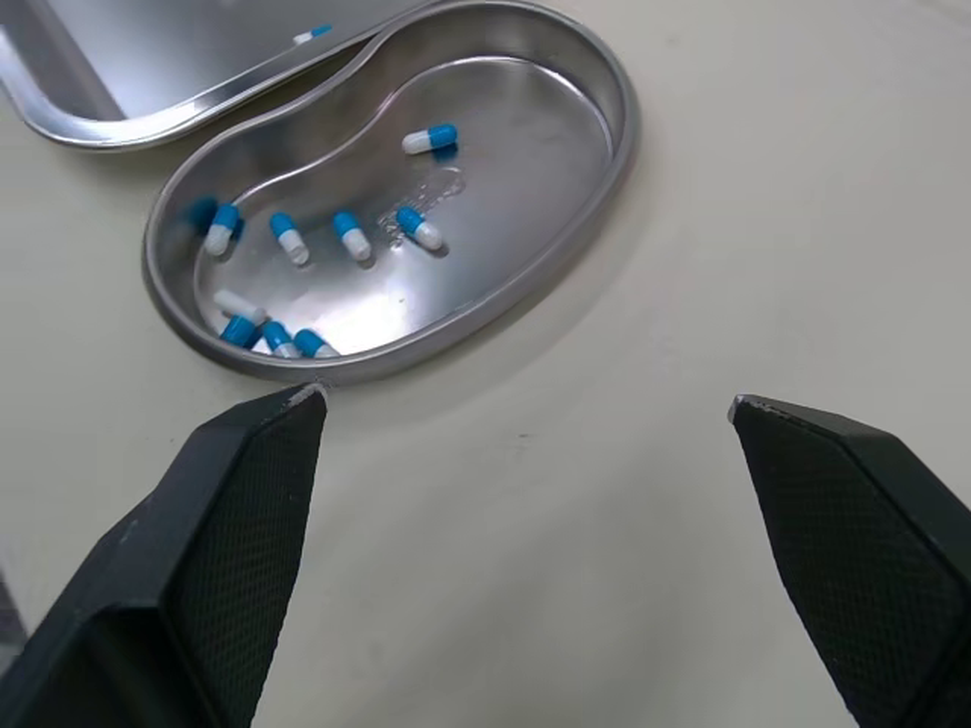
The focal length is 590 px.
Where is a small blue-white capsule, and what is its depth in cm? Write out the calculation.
Location: (349, 231)
Opposite edges: (337, 213), (367, 258)
Span in pixels = √((367 - 337)² + (258 - 213)²) = 54 px
Real span ≈ 1.9 cm
Distance from the camera = focal length · real span / span in pixels = 590 · 1.9 / 54 = 20.8 cm
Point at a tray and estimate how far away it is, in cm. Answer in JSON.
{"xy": [537, 97], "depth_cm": 23.7}
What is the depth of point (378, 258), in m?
0.209
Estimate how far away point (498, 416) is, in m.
0.180
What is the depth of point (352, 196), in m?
0.217
